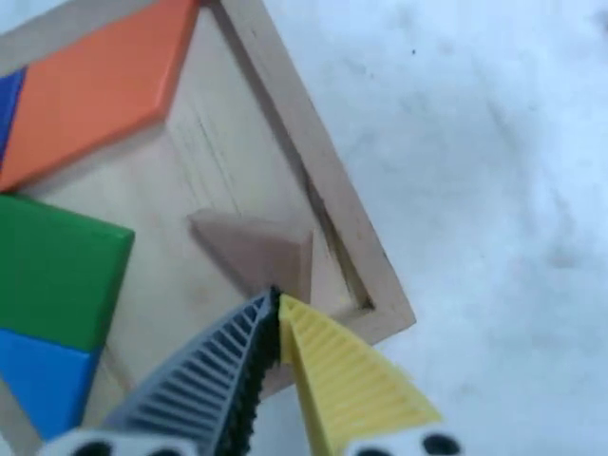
The wood triangle at (x=257, y=249) is how far from the camera?
12.4 centimetres

From the camera's point of view, how much farther is the green square at (x=57, y=271) than point (x=106, y=428)?
4.2 centimetres

How much distance separates the camera from the square wooden tray at (x=313, y=190)?
12.6 centimetres

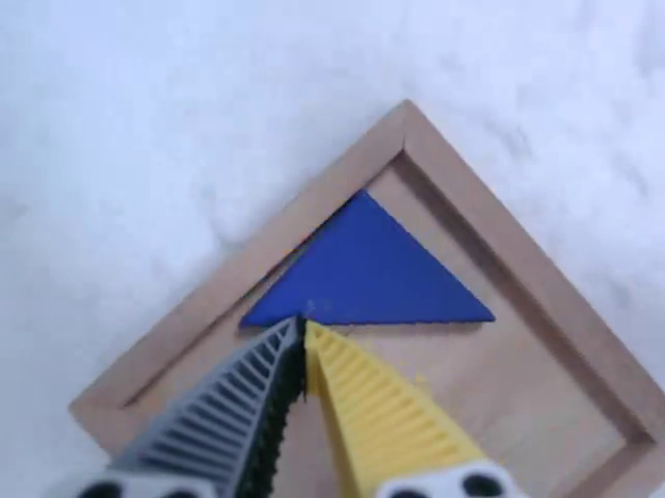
The dark blue triangle at (x=369, y=274) is how far from the camera?
12.8 centimetres

From the camera's point of view, how much farther is point (x=347, y=189) than point (x=373, y=417)?
3.4 centimetres

How much distance separates the camera from point (x=191, y=317)?
12.7 centimetres

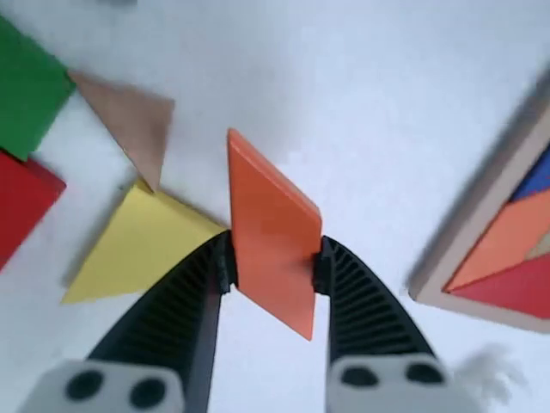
The yellow triangle at (x=138, y=245) is how far from the camera?
15.2 centimetres

How much distance separates the camera from the tan triangle at (x=130, y=120)?
13.0 centimetres

